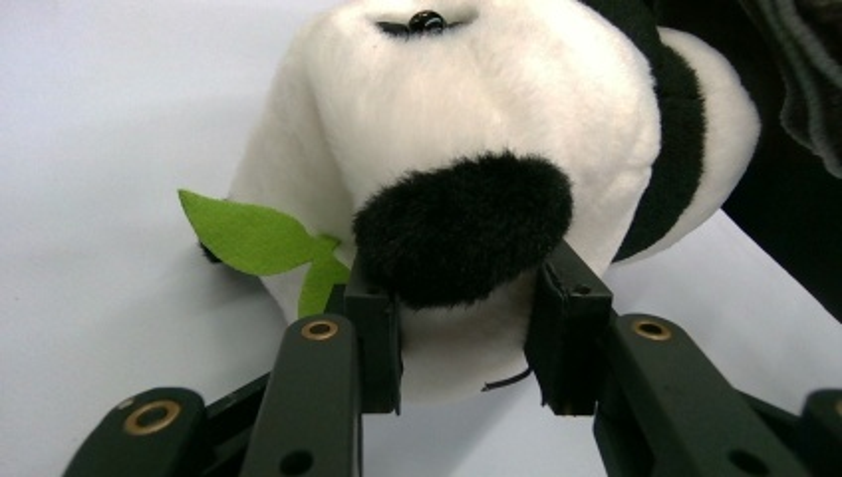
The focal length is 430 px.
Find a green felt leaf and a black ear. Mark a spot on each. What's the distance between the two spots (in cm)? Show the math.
Green felt leaf: at (253, 235), depth: about 11.1 cm
Black ear: at (465, 223), depth: about 8.6 cm
Difference across the image: about 5.2 cm
Depth difference = 11.1 - 8.6 = 2.5 cm
Distance = sqrt(difference across the image^2 + depth difference^2) = sqrt(5.2^2 + 2.5^2) = 5.8 cm
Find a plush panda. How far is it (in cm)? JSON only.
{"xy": [487, 128], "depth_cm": 9.9}
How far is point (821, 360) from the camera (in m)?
0.35
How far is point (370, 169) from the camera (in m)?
0.10
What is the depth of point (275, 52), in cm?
25.0
